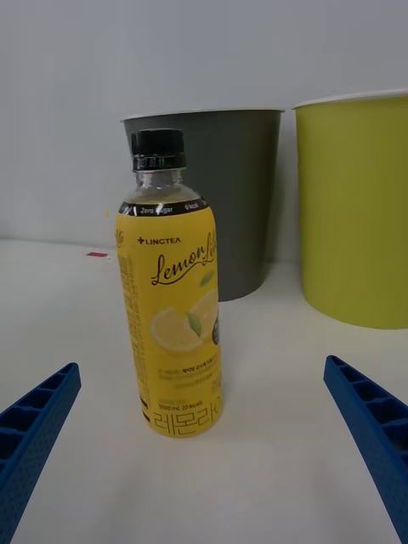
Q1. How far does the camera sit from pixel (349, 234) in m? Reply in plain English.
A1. Pixel (349, 234) sits 0.333 metres from the camera.

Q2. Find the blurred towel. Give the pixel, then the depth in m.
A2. The camera can't see the blurred towel from here.

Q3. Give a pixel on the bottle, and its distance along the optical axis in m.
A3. (171, 289), 0.191 metres

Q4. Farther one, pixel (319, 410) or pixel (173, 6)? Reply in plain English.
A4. Out of pixel (319, 410) and pixel (173, 6), the one further from the camera is pixel (173, 6).

